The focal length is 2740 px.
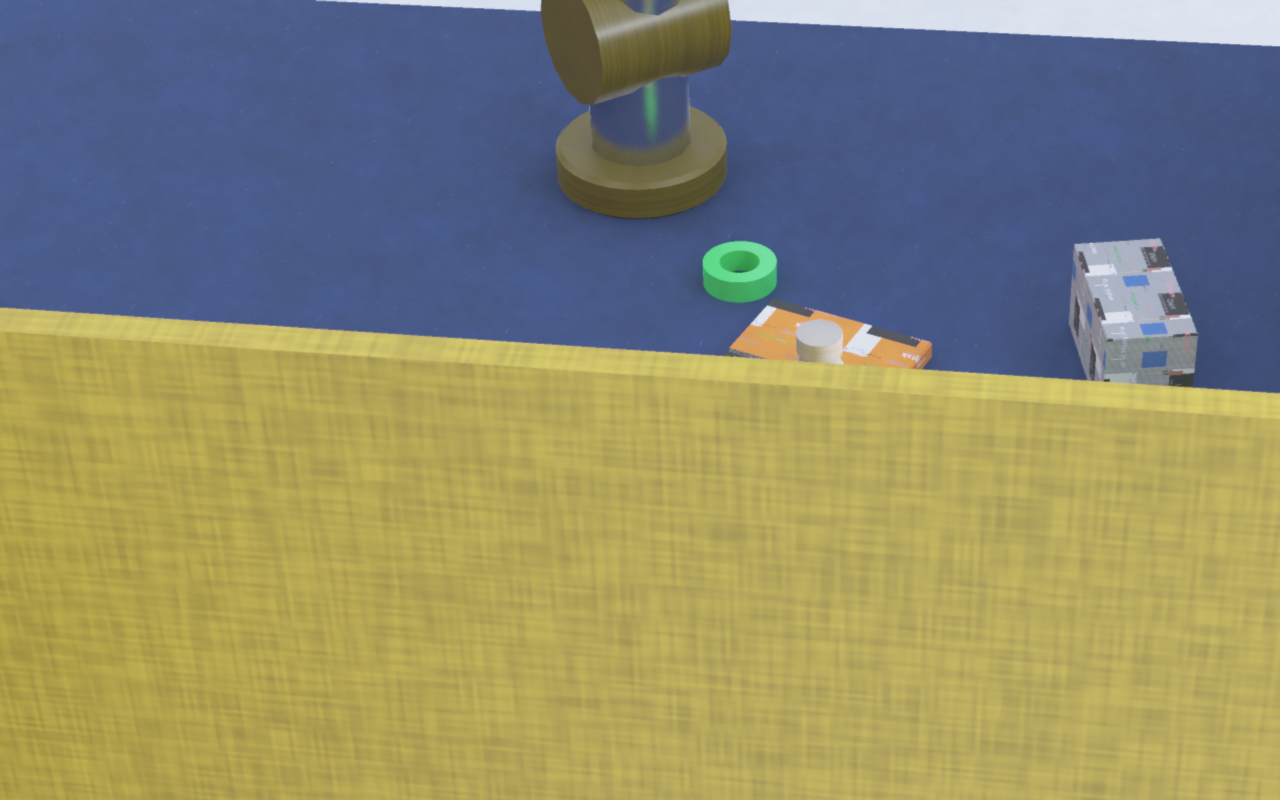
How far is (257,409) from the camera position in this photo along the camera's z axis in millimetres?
1369

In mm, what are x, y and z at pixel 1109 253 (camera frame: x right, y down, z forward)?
(349, -109, 2039)

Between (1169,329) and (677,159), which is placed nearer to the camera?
(1169,329)

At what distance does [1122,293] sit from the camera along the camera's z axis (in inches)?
78.60

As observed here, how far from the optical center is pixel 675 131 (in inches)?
87.91

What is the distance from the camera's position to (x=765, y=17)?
12.614 ft

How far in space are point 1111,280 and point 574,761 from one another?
2.337 feet

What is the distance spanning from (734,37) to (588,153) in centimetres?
28.2

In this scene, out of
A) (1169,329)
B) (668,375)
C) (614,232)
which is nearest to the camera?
(668,375)

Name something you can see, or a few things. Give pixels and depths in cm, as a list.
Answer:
- box (1131, 315): 197.4 cm

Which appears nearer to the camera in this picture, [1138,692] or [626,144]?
[1138,692]

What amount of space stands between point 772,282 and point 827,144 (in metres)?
0.22

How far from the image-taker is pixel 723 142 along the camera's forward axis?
89.21 inches

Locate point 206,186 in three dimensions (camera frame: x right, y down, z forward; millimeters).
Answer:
(-365, -180, 2305)

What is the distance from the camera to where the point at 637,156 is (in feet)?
7.33

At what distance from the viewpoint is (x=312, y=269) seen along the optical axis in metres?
2.20

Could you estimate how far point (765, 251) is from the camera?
2158 mm

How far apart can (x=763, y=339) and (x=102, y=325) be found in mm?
791
